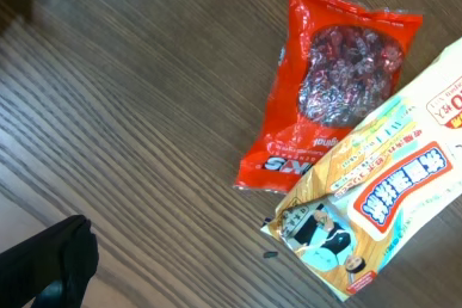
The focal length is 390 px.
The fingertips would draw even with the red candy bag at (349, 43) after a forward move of 19.5 centimeters.
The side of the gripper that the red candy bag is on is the right.
